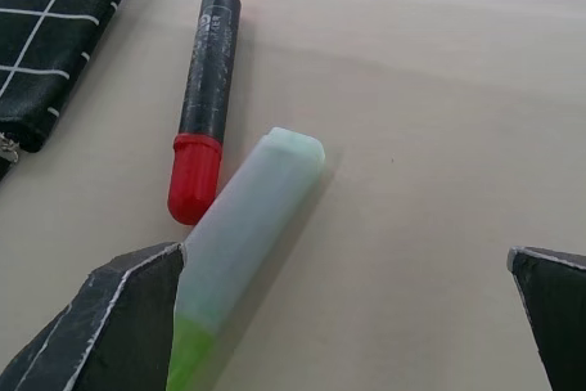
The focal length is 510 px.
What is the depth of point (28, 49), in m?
0.252
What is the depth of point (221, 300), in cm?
17.3
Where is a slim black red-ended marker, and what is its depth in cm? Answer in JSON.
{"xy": [197, 145], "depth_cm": 19.8}
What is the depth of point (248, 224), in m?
0.186
